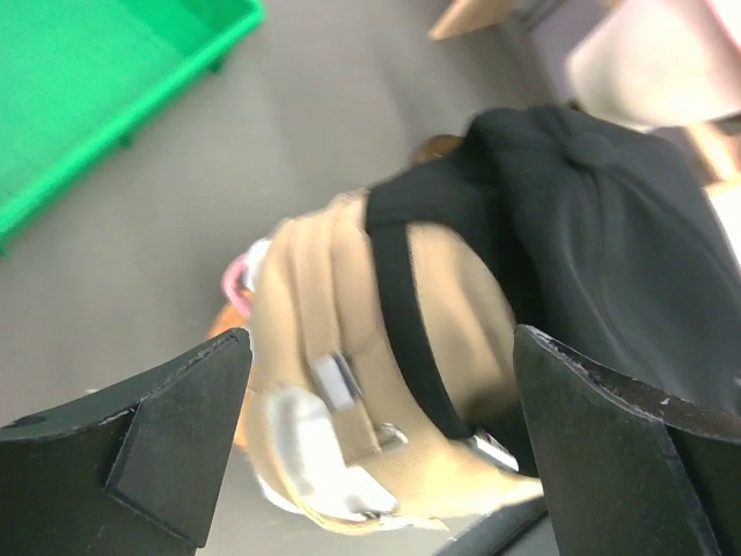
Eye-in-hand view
The arm's lateral step to align the jaws with the green tray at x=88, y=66 is 24.8 cm to the left.
The forward offset of the green tray from the gripper's fingertips along the tool axis is 29.8 cm.
The logo tan cap lies roughly 6.1 cm from the fingertips.
